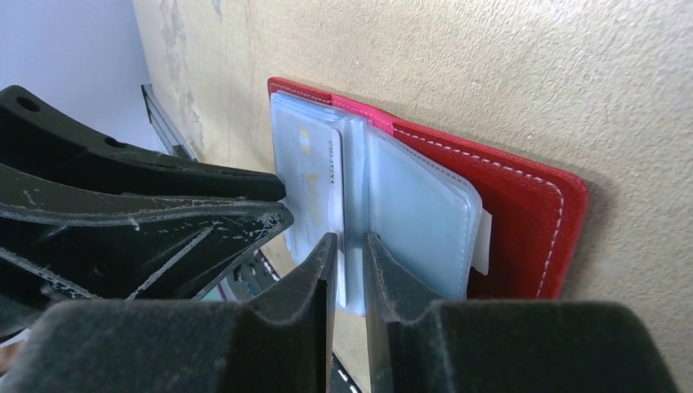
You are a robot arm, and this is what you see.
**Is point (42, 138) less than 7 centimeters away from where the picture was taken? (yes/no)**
no

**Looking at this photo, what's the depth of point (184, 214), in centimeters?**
14.3 centimeters

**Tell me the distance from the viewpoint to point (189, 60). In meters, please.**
0.316 meters

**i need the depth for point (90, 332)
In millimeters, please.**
32 millimeters

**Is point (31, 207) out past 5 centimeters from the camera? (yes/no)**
yes

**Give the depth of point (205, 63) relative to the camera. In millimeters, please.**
279 millimeters

